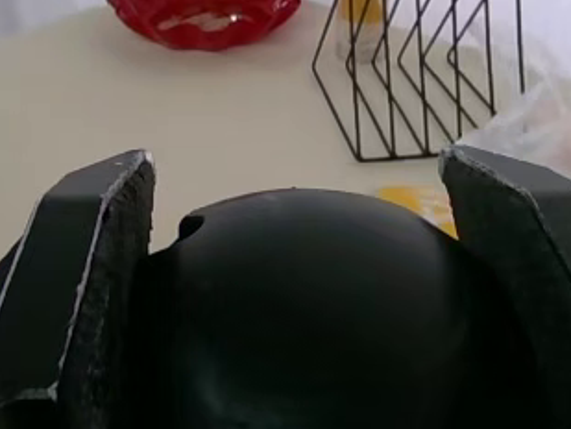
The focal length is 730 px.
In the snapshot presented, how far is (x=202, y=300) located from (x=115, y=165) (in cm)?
2.3

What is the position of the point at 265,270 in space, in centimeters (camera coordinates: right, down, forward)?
(-0.2, 0.6, 7.7)

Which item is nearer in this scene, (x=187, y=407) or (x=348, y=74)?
(x=187, y=407)

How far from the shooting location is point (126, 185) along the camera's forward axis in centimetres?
8.5

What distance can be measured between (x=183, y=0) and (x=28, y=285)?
918 millimetres

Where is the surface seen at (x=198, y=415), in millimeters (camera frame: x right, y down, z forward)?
(-8, 19, 70)

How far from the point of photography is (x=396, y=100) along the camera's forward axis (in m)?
0.722

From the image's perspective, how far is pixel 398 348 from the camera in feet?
0.231

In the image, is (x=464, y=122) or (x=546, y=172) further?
(x=464, y=122)

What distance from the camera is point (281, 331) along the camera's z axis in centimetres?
7.1

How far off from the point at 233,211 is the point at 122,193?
0.044 ft

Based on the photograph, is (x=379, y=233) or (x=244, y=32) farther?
(x=244, y=32)

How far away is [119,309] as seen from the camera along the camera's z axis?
78 millimetres

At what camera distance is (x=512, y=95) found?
725 mm

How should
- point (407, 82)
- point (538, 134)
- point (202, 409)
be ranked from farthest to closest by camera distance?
point (407, 82) → point (538, 134) → point (202, 409)

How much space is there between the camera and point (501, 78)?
0.755m

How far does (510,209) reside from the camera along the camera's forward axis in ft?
0.264

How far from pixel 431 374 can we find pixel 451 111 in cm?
65.9

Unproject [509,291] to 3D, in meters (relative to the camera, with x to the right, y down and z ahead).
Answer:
(0.024, 0.008, 0.081)

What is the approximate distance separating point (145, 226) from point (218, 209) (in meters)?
0.010

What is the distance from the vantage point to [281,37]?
86.2 cm

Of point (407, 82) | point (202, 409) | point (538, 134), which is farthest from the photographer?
point (407, 82)

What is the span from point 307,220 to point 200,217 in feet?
0.045
